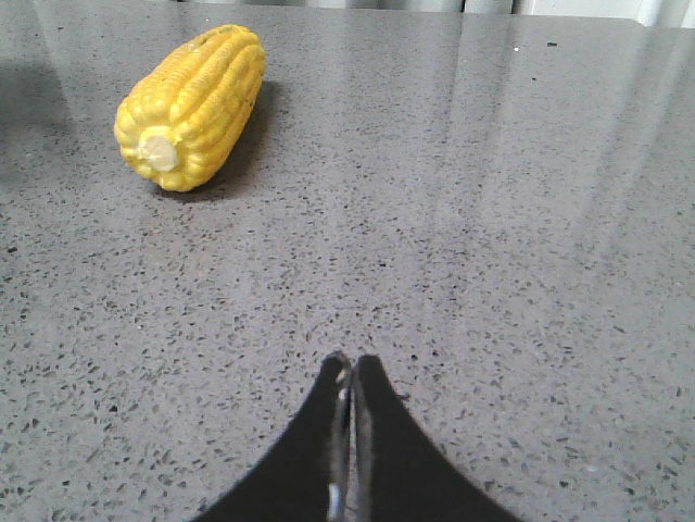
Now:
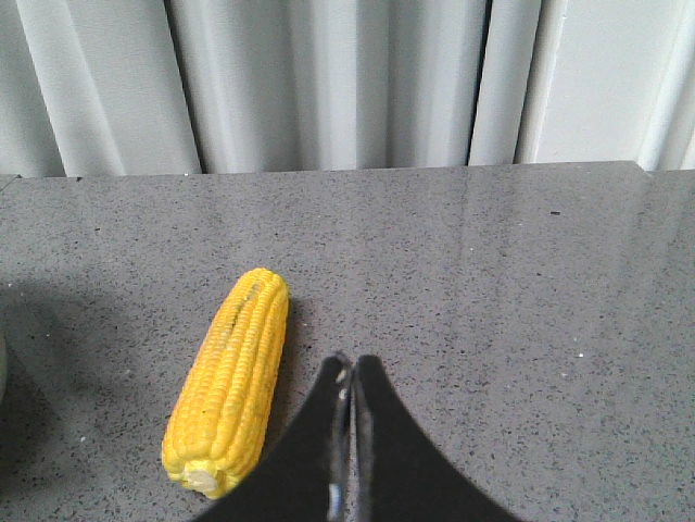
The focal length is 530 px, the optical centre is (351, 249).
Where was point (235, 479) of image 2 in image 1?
[197, 155]
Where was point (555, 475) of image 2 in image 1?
[547, 199]
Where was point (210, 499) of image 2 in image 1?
[169, 197]
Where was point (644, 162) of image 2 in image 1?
[644, 18]
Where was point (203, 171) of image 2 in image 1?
[179, 3]
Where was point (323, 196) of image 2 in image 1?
[307, 22]
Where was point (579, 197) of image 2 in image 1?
[577, 36]
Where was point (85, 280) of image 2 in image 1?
[43, 58]
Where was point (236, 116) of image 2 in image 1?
out of view
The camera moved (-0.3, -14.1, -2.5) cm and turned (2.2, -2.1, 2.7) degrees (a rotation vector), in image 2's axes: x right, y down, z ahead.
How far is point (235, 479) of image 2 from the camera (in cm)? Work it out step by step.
Same point in image 1: (197, 155)
Lens distortion: small
With the camera's turn undone = (197, 155) rotated by (-2.2, 2.1, -2.7) degrees = (215, 183)
Disparity in y = 183 − 479 = -296 px
Pixels from centre = 183 − 249 = -66 px
Depth = (focal length × move down − pixels from centre × move ahead) ÷ disparity = (530 × (-14.1) − (-66) × (-2.5)) ÷ (-296) = (-7473 − 165) ÷ (-296) = -7638 ÷ (-296) = 25.8 cm
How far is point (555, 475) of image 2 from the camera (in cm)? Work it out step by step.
Same point in image 1: (547, 199)
Lens distortion: small
With the camera's turn undone = (547, 199) rotated by (-2.2, 2.1, -2.7) degrees = (567, 209)
Disparity in y = 209 − 475 = -266 px
Pixels from centre = 209 − 249 = -40 px
Depth = (focal length × move down − pixels from centre × move ahead) ÷ disparity = (530 × (-14.1) − (-40) × (-2.5)) ÷ (-266) = (-7473 − 100) ÷ (-266) = -7573 ÷ (-266) = 28.5 cm
